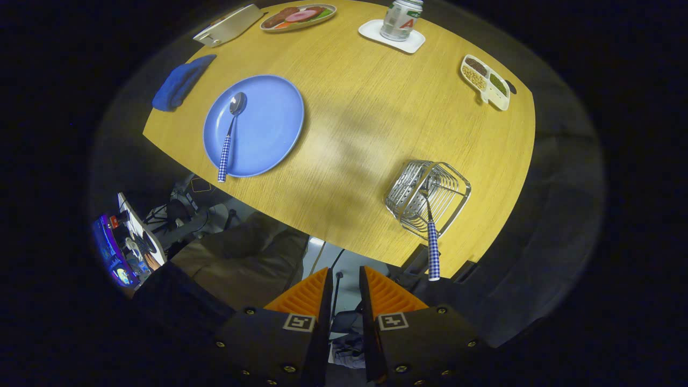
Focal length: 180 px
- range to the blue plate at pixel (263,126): 0.254 m
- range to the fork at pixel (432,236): 0.196 m
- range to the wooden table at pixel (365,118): 0.260 m
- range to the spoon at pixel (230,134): 0.240 m
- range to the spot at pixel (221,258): 0.286 m
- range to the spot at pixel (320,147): 0.273 m
